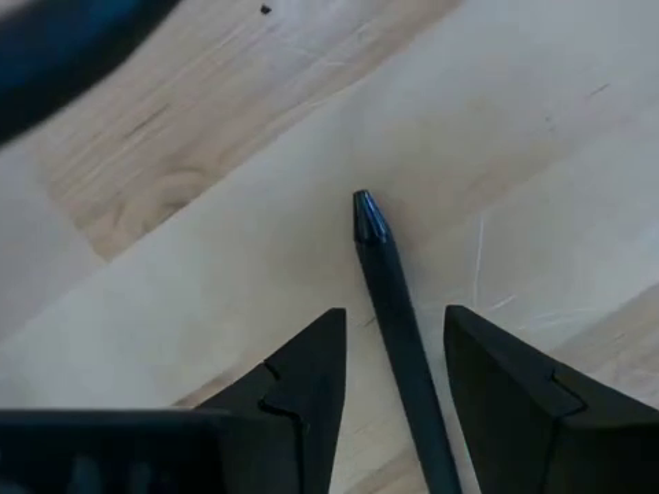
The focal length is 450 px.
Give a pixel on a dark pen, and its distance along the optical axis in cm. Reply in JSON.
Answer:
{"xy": [396, 343], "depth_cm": 11.7}

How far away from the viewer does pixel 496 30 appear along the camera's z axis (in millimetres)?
100

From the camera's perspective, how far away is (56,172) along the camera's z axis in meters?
0.12

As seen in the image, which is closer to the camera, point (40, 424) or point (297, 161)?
point (40, 424)

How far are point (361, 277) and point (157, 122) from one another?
0.213 feet

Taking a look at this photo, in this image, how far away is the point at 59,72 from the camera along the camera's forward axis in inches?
4.40

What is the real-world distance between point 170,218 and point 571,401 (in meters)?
0.10

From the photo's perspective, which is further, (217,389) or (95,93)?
(217,389)

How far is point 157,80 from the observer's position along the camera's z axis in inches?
4.34

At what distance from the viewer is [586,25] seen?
0.10m

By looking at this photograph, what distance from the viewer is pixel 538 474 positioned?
5.9 cm

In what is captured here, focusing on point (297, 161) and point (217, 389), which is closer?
point (297, 161)

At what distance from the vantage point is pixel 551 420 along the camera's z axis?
0.183 feet

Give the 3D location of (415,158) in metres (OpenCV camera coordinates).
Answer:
(0.021, -0.022, 0.110)

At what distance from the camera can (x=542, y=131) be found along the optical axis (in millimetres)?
105

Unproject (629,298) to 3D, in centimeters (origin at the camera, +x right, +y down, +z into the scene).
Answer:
(8.1, 1.4, 11.4)

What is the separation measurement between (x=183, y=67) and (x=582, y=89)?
9.6 cm

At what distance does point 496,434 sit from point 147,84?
0.355 ft
